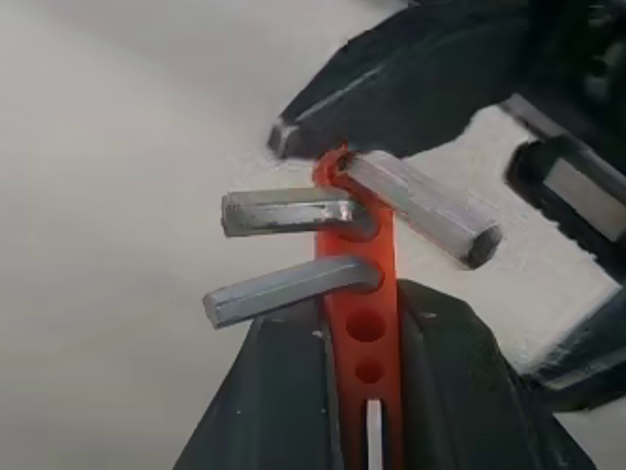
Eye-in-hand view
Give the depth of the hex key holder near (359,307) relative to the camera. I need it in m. 0.084 metres
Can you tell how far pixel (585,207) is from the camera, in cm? 16.0 centimetres
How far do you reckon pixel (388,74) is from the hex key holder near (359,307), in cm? 4.7 centimetres
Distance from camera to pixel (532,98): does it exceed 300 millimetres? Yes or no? no
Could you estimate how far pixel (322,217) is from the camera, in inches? 3.3 inches
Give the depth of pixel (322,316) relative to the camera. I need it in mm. 81 millimetres
